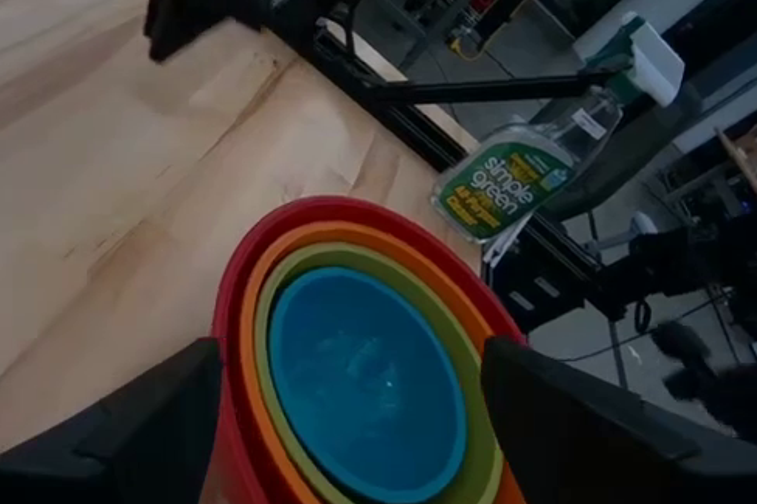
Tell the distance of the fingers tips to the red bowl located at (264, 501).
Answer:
about 122 millimeters
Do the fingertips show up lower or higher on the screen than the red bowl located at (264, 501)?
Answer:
higher
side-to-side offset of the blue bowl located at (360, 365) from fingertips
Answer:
right by 22 millimeters
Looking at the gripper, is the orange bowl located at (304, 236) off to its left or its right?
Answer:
left
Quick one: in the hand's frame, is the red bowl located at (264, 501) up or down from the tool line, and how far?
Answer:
down by 100 millimeters
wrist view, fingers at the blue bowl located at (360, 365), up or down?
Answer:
down
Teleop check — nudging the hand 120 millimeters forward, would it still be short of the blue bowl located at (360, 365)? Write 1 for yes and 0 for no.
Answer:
1
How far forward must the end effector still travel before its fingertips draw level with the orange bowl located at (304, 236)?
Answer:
about 209 millimeters
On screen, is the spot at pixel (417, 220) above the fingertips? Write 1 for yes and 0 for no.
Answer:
1
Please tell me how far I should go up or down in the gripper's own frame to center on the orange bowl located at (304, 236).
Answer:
down by 30 millimeters
